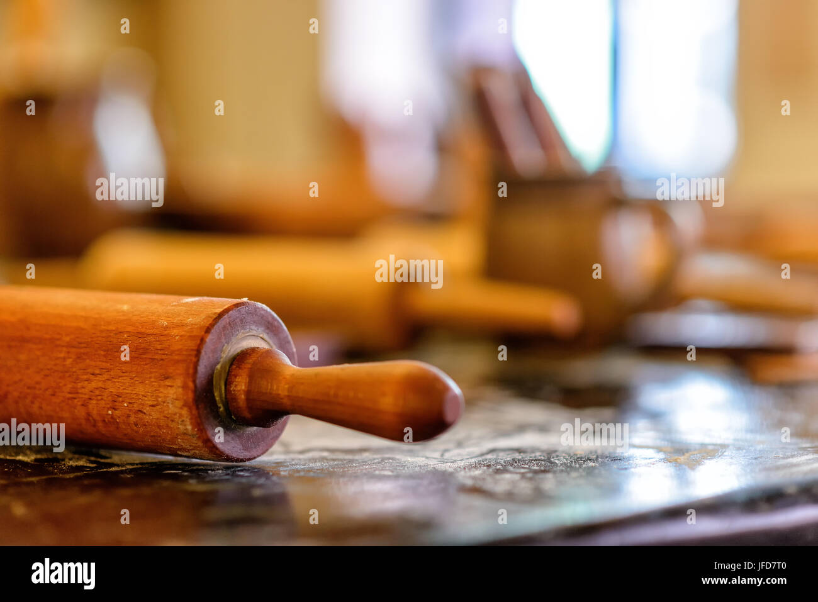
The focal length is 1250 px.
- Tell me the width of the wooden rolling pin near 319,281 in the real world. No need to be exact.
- 5 centimetres
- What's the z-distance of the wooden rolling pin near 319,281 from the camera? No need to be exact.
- 71 centimetres
